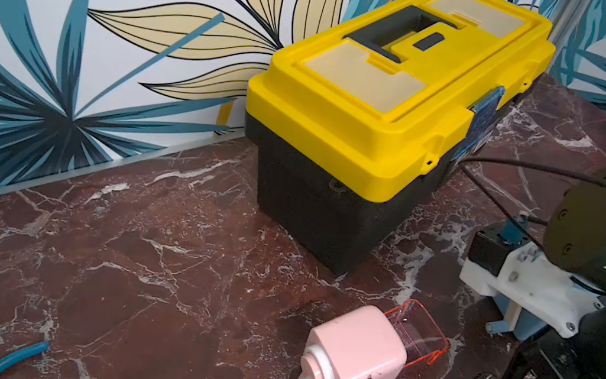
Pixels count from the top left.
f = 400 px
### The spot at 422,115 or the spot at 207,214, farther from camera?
spot at 207,214

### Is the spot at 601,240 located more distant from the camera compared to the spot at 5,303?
no

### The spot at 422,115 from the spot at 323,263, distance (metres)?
0.186

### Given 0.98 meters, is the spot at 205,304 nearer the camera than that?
yes

